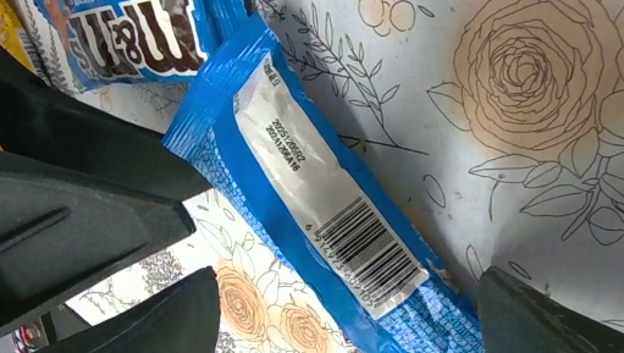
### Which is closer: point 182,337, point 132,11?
Point 182,337

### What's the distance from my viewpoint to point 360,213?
15.3 centimetres

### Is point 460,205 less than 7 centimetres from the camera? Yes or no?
No

